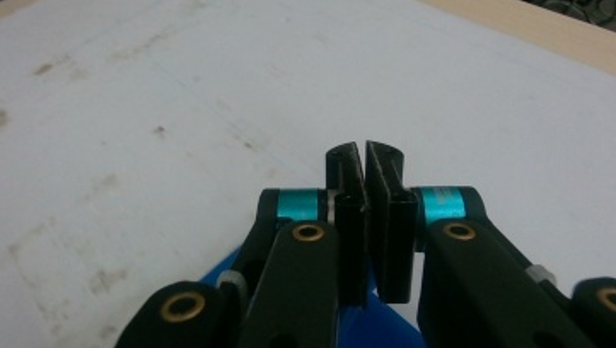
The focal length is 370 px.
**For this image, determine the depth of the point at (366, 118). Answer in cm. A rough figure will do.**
about 26 centimeters

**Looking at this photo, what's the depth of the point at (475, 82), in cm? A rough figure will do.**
about 26 centimeters

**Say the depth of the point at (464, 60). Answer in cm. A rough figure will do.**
about 28 centimeters

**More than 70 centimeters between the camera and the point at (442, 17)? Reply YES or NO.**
NO

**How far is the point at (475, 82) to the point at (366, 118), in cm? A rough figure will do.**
about 9 centimeters

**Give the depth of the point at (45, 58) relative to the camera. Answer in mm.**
about 369 millimeters

